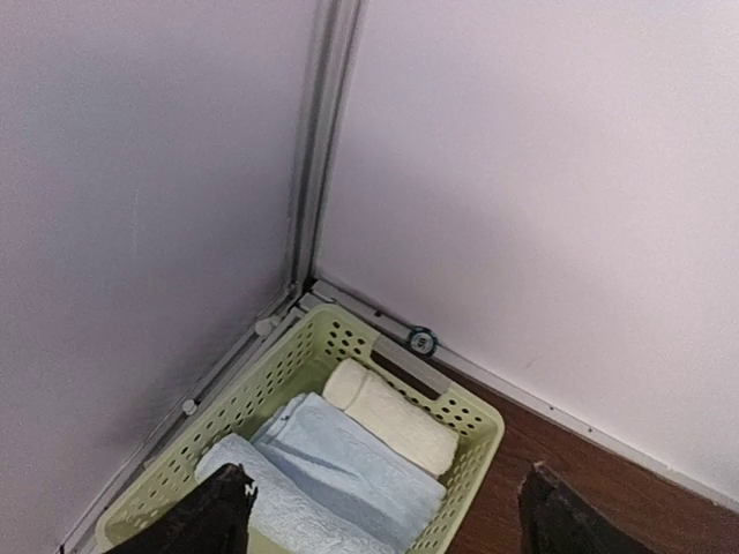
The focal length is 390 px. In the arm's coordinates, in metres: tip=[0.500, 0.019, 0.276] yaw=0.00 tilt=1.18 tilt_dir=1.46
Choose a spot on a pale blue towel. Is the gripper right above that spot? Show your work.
Pale blue towel: at (340, 464)
Going straight down, the gripper lands at: (311, 544)
Error right in the picture ≈ 0.023 m
Error up in the picture ≈ 0.079 m
Picture right, in the arm's axes = (cos(yaw), sin(yaw)) = (cos(0.00), sin(0.00)) = (1.000, 0.000)
Picture up, in the arm's axes = (-sin(yaw), cos(yaw)) = (0.000, 1.000)
Move = error right × picture right + error up × picture up = 0.023 × (1.000, 0.000) + 0.079 × (0.000, 1.000) = (0.023, 0.079) m
New position = tip + move = (0.500, 0.019) + (0.023, 0.079) = (0.523, 0.098) m
Length of the move = √(0.023² + 0.079²) = 0.082 m
Lined up (within 0.02 m)? 0.082 ≥ 0.02, so no
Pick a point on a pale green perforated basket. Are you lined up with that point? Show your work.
Pale green perforated basket: at (329, 335)
Going straight down, the gripper lands at: (311, 544)
Error right in the picture ≈ 0.001 m
Error up in the picture ≈ 0.202 m
Picture right, in the arm's axes = (cos(yaw), sin(yaw)) = (cos(0.00), sin(0.00)) = (1.000, 0.000)
Picture up, in the arm's axes = (-sin(yaw), cos(yaw)) = (0.000, 1.000)
Move = error right × picture right + error up × picture up = 0.001 × (1.000, 0.000) + 0.202 × (0.000, 1.000) = (0.001, 0.202) m
New position = tip + move = (0.500, 0.019) + (0.001, 0.202) = (0.501, 0.221) m
Length of the move = √(0.001² + 0.202²) = 0.202 m
Lined up (within 0.02 m)? 0.202 ≥ 0.02, so no
